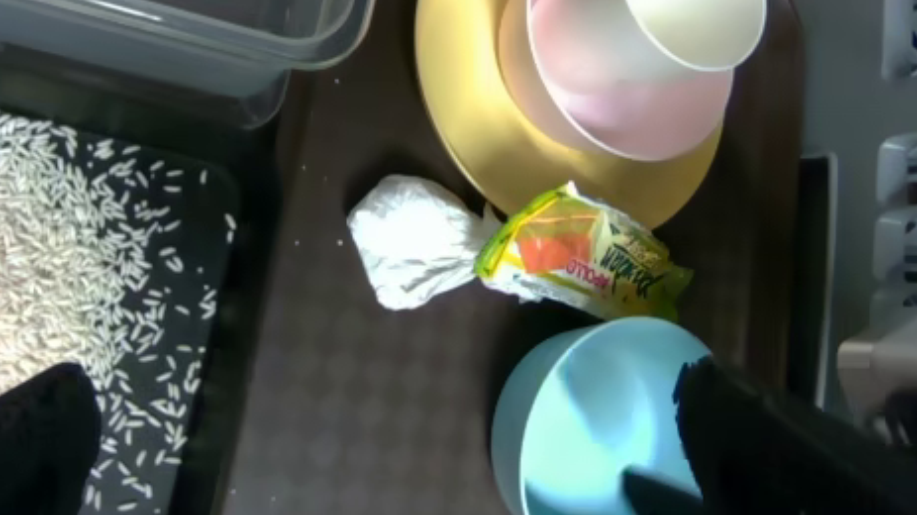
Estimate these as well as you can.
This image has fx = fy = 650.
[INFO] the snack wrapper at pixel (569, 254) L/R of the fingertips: Right
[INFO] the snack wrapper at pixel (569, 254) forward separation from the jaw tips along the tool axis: 17 cm
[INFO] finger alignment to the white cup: Right 10 cm, up 2 cm
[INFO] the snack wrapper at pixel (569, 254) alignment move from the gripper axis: Right 8 cm, down 9 cm
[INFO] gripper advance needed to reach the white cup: 18 cm
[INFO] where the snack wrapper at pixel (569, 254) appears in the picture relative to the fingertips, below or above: Above
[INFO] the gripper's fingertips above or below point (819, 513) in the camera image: Above
